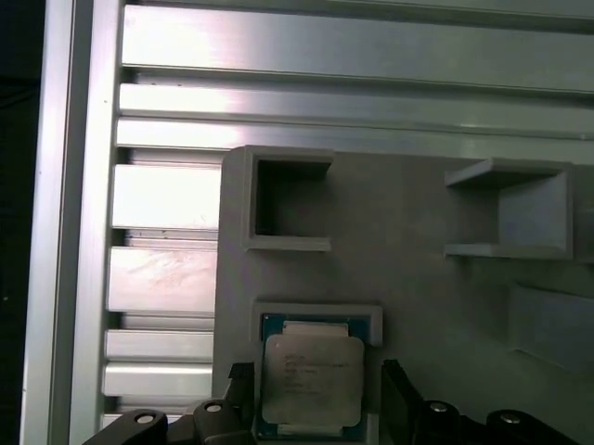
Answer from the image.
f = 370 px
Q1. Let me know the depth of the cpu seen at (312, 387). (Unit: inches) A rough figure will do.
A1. Approximately 6 inches.

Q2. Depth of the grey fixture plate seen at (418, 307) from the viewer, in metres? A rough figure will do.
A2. 0.18 metres.

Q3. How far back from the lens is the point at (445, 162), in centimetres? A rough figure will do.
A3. I'd estimate 18 centimetres.

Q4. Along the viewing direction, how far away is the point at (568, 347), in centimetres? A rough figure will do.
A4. 14 centimetres from the camera.

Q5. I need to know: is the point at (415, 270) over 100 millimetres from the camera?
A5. yes

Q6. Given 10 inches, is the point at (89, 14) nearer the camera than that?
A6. yes

